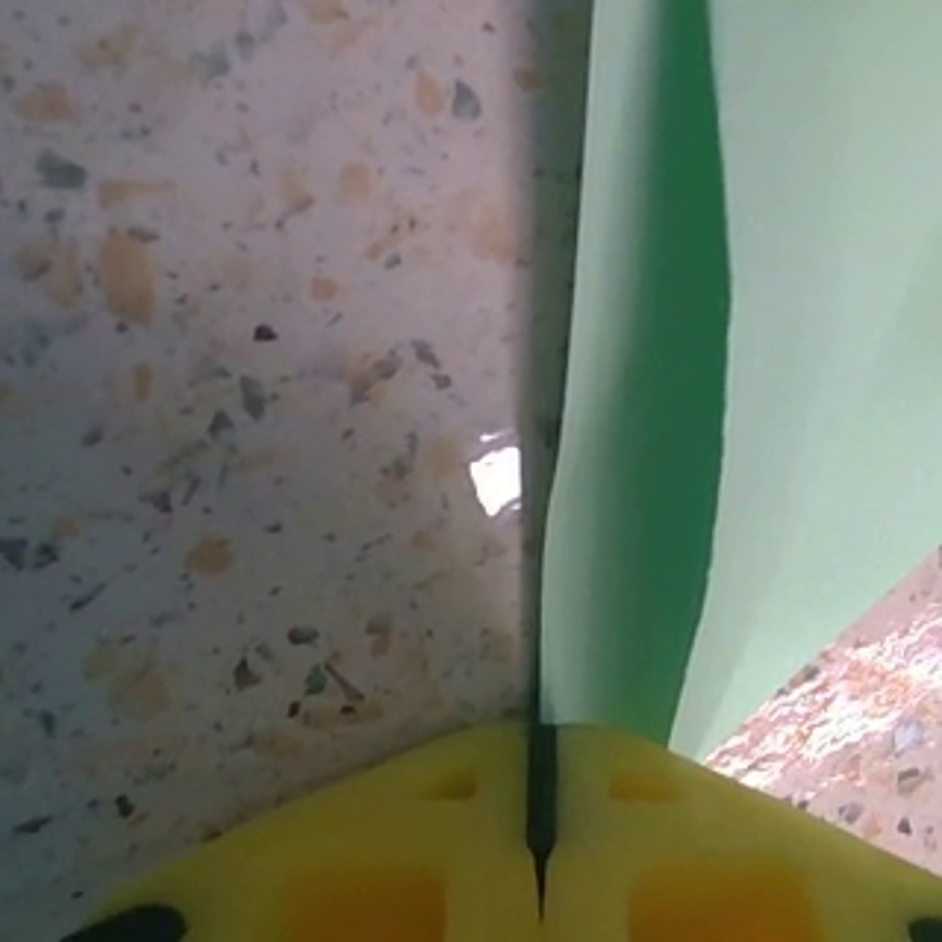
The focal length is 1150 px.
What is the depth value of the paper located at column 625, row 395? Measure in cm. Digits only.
8.8
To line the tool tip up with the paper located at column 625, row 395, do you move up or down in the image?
up
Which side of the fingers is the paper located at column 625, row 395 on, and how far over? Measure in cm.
right 0.6
